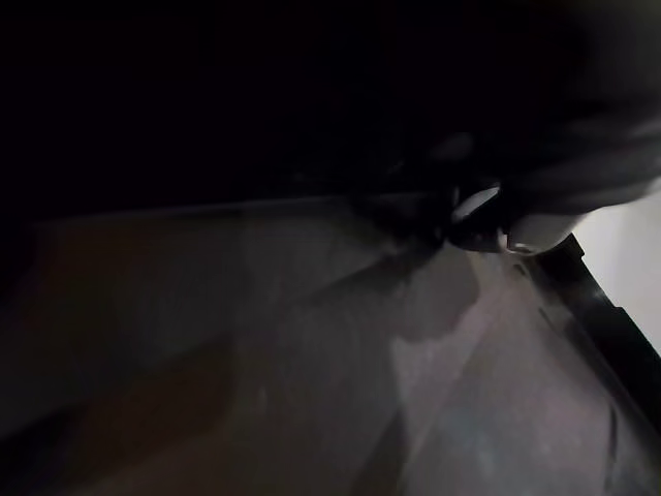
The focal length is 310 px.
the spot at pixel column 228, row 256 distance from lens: 6 cm.
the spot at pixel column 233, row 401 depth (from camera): 6 cm.
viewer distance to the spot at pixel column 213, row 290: 6 cm.
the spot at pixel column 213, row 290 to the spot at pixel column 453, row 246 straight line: 8 cm.
